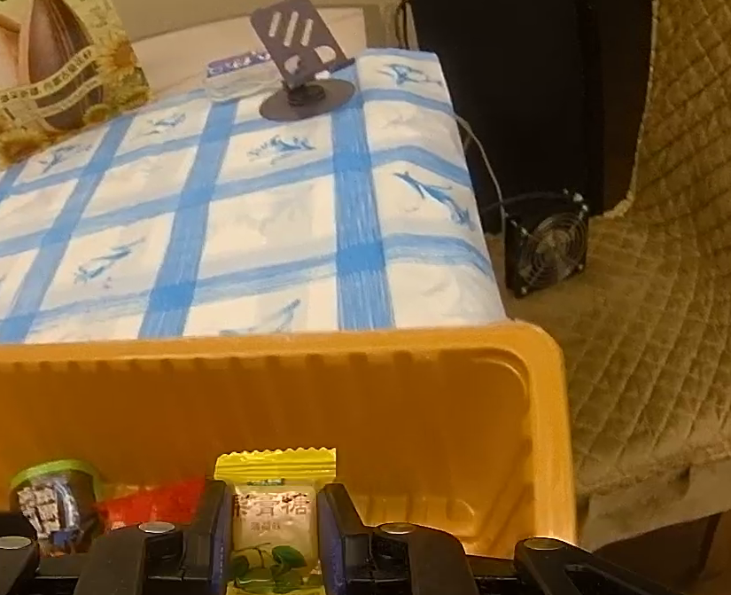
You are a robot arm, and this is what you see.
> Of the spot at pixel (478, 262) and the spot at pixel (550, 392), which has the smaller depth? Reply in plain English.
The closer one is the spot at pixel (550, 392).
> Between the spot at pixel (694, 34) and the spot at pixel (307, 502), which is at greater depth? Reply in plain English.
The spot at pixel (694, 34) is deeper.
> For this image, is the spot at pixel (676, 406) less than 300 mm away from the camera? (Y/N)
N
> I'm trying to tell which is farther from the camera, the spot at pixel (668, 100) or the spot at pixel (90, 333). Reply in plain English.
I think the spot at pixel (668, 100).
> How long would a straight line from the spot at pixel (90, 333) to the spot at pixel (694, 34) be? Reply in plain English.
That's roughly 692 mm.
